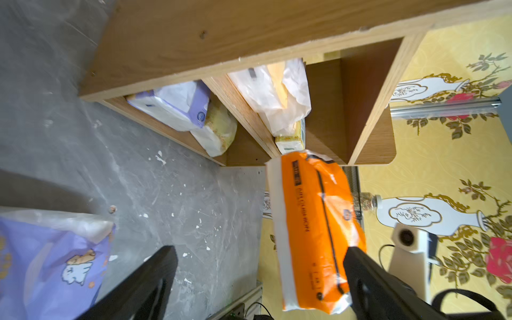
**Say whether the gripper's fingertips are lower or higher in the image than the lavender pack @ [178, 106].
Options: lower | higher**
lower

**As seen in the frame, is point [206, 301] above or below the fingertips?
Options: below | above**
below

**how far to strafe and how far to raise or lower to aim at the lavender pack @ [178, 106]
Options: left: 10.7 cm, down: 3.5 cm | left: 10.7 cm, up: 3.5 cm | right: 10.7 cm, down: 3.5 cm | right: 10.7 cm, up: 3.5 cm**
left: 10.7 cm, up: 3.5 cm

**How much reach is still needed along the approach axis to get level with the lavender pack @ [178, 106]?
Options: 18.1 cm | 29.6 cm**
18.1 cm

